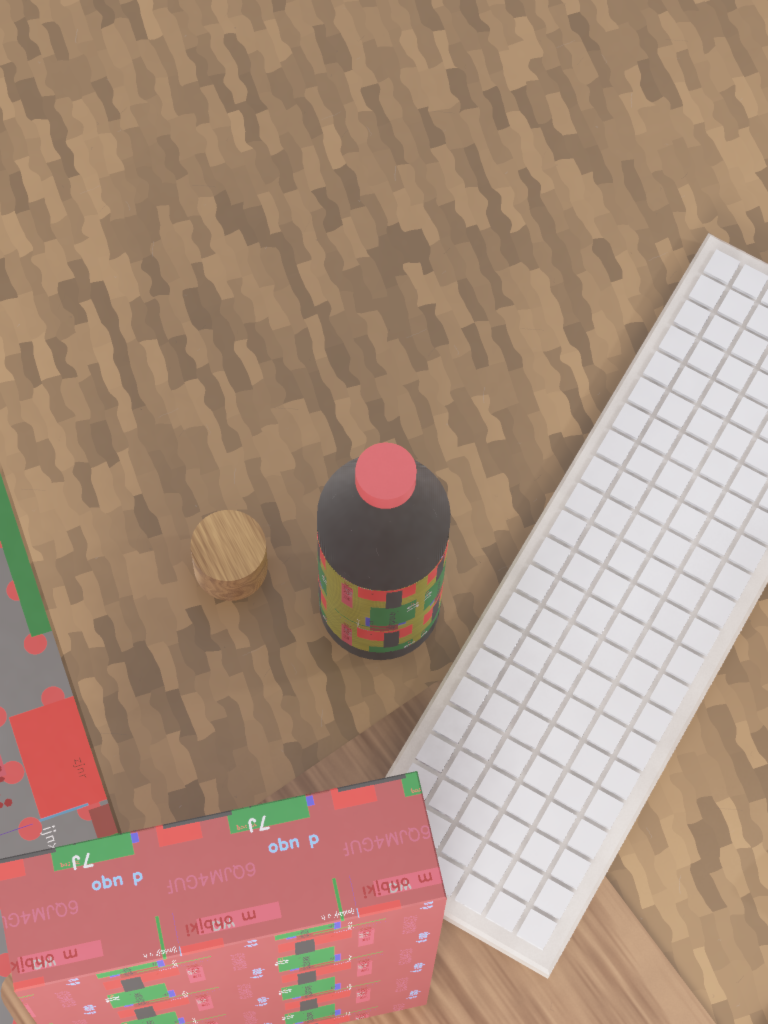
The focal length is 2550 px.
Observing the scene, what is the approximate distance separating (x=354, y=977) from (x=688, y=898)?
0.776ft

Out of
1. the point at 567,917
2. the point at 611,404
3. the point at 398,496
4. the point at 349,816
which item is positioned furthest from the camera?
the point at 611,404

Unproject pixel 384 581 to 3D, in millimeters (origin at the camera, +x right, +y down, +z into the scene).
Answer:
(0, 36, 1307)

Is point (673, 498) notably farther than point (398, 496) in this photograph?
Yes

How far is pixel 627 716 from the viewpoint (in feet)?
4.62

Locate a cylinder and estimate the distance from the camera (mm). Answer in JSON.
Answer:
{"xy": [229, 555], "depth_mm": 1420}

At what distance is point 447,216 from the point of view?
153.4 centimetres

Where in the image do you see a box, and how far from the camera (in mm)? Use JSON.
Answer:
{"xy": [234, 915], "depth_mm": 1102}

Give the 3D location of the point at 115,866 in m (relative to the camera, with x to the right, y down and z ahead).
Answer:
(-0.117, 0.154, 1.108)

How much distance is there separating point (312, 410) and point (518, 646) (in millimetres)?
189

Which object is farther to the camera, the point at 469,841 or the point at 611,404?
the point at 611,404

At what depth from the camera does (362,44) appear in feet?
5.16

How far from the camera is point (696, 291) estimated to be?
1498 mm

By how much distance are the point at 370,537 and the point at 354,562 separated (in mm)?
21

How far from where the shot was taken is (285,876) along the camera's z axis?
1108 millimetres

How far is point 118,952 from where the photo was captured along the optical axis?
1095 mm

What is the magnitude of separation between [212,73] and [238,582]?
1.120 ft

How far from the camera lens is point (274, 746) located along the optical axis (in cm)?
141.9

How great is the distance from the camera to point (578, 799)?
4.565 feet
